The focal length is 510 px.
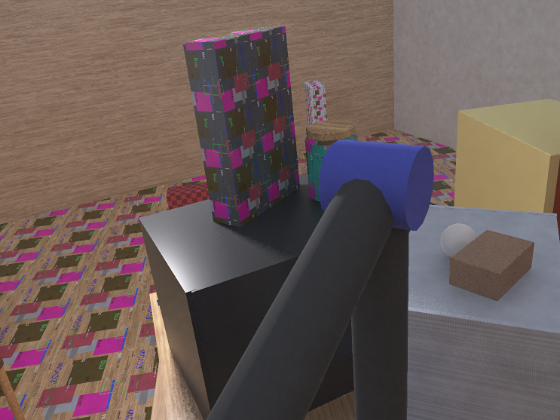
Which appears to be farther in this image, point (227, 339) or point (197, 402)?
point (197, 402)

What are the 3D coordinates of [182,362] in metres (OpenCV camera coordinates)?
(-0.171, 0.266, 0.884)

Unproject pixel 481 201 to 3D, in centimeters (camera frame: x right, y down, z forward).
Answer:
(95.3, -3.9, 239.1)

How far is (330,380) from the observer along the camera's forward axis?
819 mm

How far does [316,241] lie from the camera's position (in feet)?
1.007

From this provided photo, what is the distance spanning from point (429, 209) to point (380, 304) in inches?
16.44

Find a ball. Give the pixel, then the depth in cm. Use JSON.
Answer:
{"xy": [456, 238], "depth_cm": 59.6}

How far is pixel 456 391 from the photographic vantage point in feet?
1.811

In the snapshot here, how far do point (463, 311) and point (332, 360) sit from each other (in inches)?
13.06

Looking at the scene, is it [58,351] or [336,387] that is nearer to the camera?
[336,387]

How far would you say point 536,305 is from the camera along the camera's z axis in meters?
0.521

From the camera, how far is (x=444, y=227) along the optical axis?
0.697 metres

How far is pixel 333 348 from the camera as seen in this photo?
275 mm

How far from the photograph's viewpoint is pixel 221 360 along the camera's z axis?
0.707 meters

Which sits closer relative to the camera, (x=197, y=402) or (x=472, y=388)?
(x=472, y=388)

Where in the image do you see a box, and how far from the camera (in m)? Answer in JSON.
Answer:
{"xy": [491, 264], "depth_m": 0.536}

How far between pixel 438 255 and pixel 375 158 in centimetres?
33.8

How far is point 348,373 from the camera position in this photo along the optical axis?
0.833 meters

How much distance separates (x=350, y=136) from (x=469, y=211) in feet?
0.724
